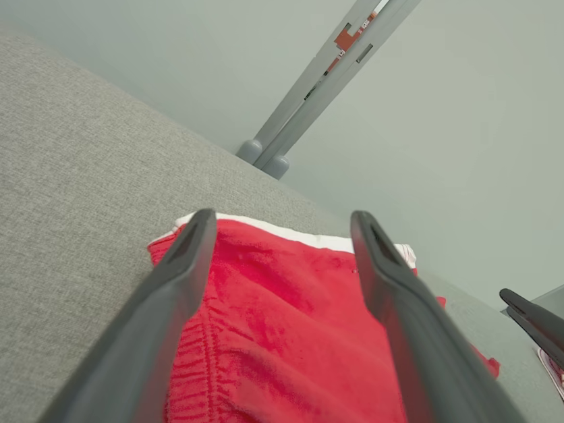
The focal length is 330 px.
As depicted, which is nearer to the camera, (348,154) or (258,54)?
(258,54)

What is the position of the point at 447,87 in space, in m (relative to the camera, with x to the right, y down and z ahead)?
(0.292, -0.219, 0.578)

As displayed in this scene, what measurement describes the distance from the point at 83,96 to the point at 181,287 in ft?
0.758

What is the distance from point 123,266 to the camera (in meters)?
0.173

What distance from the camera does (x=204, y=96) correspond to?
581mm

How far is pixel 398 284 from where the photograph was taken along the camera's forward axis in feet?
0.260

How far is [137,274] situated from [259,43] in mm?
468

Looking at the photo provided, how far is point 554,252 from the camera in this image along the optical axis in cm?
88.3

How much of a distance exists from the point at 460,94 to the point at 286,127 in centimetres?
31.7

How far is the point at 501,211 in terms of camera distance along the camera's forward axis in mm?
776

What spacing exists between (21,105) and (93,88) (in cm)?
6.6

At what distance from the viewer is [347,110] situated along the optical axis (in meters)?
0.605

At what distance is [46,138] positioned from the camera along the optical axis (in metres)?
0.194

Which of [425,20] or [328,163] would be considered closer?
[425,20]

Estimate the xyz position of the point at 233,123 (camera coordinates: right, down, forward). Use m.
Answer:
(-0.092, -0.167, 0.616)

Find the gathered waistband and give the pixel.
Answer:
(198, 376)

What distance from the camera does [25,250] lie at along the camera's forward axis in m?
0.147

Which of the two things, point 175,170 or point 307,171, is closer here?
point 175,170
